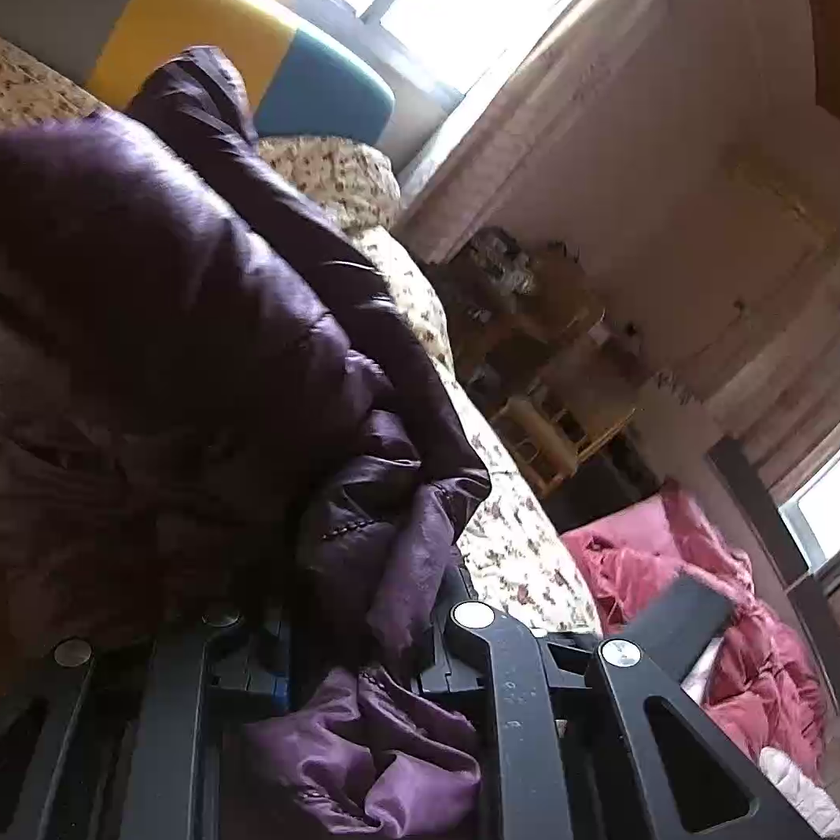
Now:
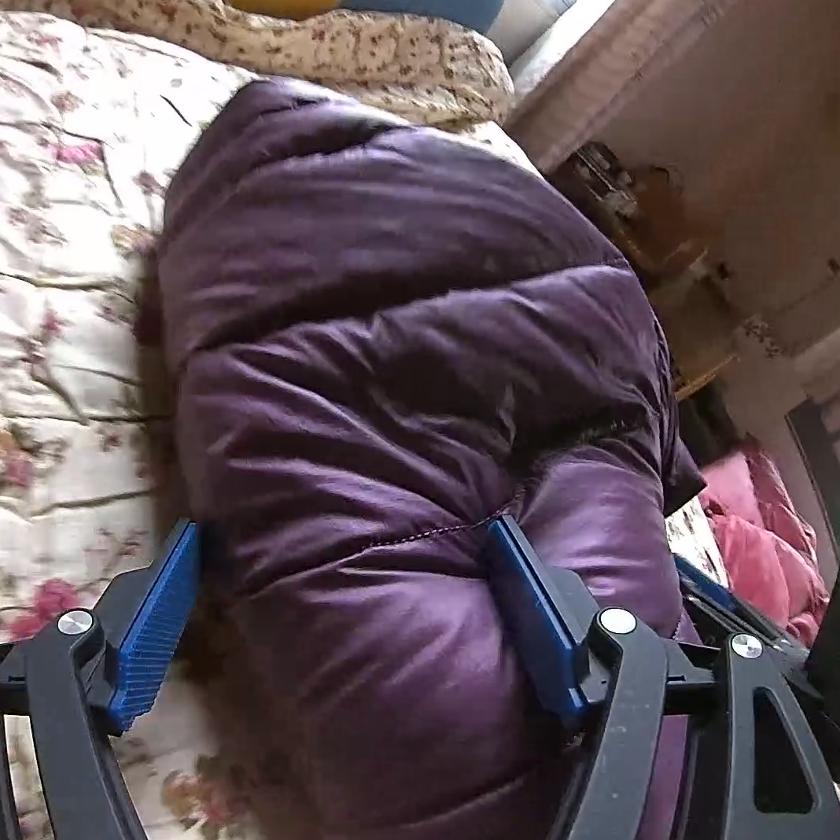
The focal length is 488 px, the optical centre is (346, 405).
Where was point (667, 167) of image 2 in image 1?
[563, 241]
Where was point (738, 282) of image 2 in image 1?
[646, 339]
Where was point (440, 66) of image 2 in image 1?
[331, 181]
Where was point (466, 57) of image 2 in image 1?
[355, 169]
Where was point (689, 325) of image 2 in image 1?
[594, 385]
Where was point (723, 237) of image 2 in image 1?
[628, 298]
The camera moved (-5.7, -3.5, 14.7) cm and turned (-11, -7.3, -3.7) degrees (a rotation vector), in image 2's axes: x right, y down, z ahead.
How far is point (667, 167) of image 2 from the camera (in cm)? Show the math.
In image 1: (563, 241)
Lens distortion: too large to triangulate
Estimated depth ≈ 162.5 cm
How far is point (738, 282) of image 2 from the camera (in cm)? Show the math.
In image 1: (646, 339)
Lens distortion: too large to triangulate
Estimated depth ≈ 190.9 cm
